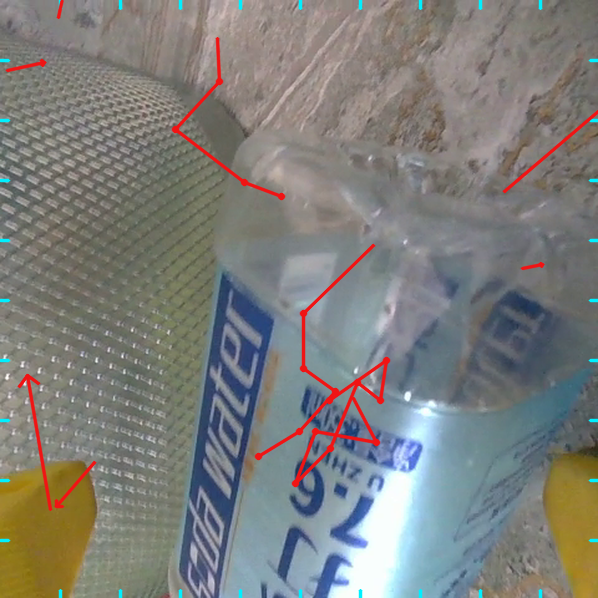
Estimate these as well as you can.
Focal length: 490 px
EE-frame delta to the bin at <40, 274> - left by 6.9cm, then up by 2.6cm, then forward by 4.3cm
